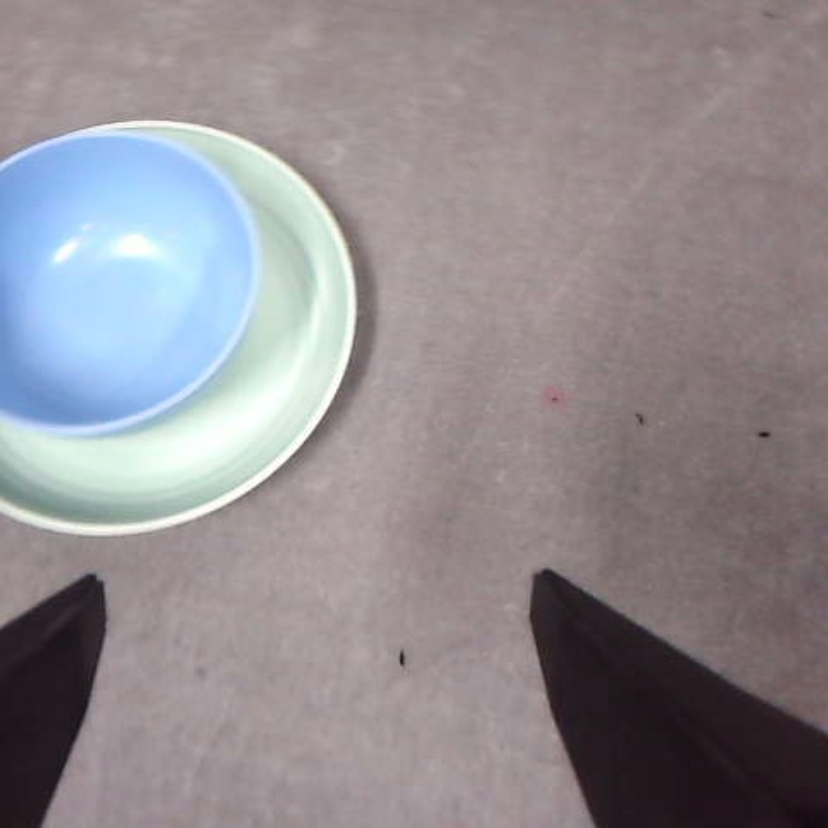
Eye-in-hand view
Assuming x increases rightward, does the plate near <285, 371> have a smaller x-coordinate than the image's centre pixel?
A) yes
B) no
A
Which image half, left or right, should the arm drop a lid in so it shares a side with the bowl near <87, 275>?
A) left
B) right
A
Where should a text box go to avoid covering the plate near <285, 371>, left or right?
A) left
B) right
B
